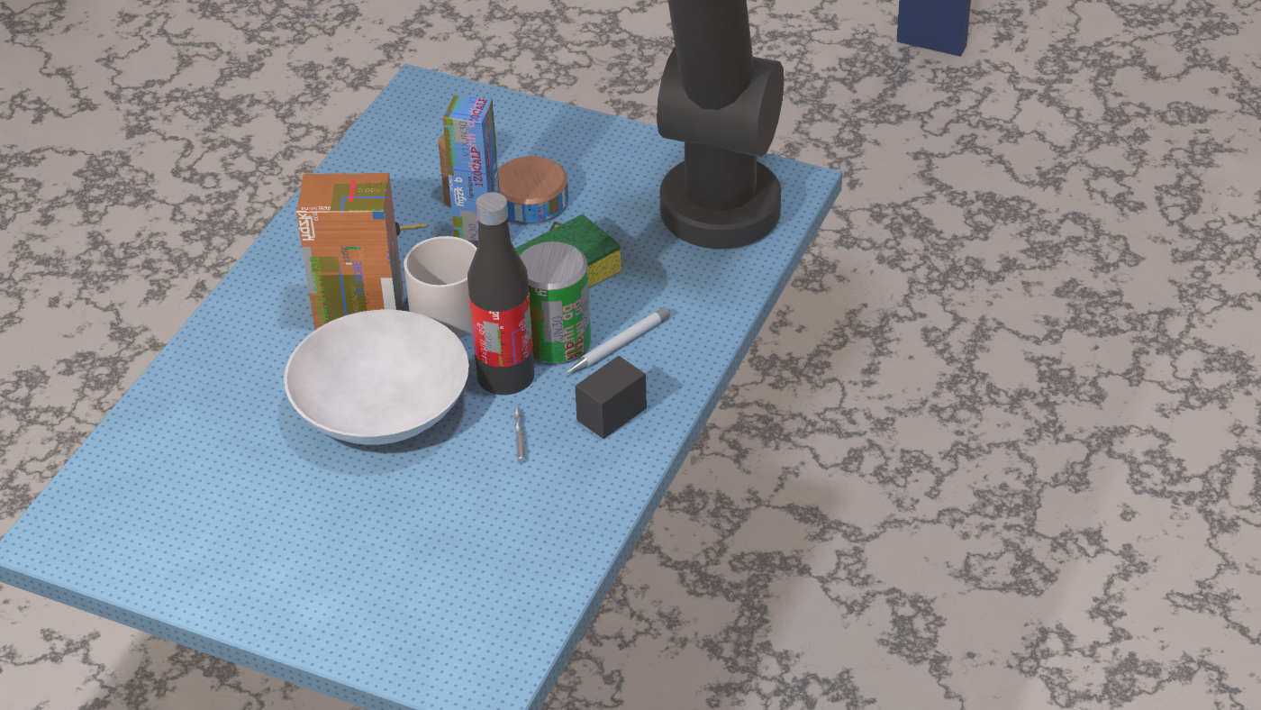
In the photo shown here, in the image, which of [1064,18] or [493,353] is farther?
[1064,18]

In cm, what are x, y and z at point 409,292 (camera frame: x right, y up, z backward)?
(-23.1, 6.6, -240.2)

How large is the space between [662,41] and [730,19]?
162.0 cm

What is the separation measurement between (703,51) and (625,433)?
0.40 meters

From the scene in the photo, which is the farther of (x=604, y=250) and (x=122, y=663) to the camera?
(x=122, y=663)

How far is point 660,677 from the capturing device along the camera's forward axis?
2898mm

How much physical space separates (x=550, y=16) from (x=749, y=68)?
1.62 metres

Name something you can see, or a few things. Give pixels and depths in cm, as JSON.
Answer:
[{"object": "box", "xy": [469, 160], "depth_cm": 241.3}, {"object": "bowl", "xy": [376, 376], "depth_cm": 237.5}]

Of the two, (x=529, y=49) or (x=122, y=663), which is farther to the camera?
(x=529, y=49)

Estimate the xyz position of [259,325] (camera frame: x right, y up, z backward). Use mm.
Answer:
(-394, 31, -2443)

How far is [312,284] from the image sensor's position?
7.843ft

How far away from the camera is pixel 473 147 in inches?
94.47

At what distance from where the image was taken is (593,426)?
230.8 centimetres

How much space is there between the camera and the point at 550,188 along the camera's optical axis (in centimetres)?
254.5

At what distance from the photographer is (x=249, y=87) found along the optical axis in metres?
3.83

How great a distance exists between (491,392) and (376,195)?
232 millimetres

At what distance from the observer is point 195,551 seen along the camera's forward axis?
2.21 meters

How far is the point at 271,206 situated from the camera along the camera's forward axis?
3601 mm
